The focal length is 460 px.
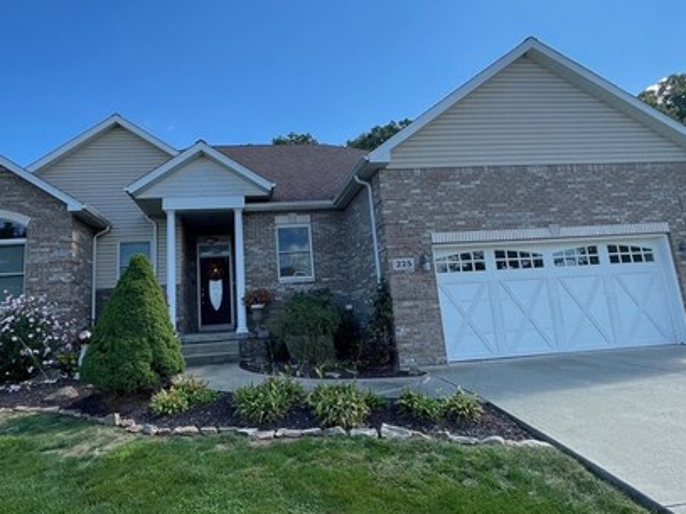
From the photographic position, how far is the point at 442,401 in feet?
19.1

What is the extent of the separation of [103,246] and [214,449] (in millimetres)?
9603

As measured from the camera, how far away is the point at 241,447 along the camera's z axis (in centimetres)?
494

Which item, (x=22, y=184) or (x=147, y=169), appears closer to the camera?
(x=22, y=184)

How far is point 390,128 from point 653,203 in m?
23.7

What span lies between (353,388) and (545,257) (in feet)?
20.7

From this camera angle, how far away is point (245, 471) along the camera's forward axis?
4.34 metres

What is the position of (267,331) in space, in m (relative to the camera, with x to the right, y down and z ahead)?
(-1.91, 1.79, 11.27)

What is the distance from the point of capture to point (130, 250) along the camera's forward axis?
12.7 metres

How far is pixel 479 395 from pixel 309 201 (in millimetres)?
7190

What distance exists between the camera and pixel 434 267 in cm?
974

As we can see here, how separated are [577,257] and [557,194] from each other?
1.41m

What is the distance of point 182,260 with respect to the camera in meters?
12.6

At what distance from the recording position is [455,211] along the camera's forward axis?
1000cm

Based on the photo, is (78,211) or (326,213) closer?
(78,211)

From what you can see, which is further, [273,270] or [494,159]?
[273,270]

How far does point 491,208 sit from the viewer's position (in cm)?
1018

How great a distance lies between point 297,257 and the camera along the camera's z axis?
12.5 metres

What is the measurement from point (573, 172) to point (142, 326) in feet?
31.1

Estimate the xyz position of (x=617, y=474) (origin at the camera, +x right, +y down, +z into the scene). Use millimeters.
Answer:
(2277, 1814, 4239)

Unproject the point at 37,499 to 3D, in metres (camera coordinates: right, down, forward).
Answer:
(-2.64, 2.08, 3.82)

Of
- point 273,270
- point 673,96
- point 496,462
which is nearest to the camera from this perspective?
point 496,462

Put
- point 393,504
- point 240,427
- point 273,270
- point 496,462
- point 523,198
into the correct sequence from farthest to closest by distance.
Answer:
1. point 273,270
2. point 523,198
3. point 240,427
4. point 496,462
5. point 393,504
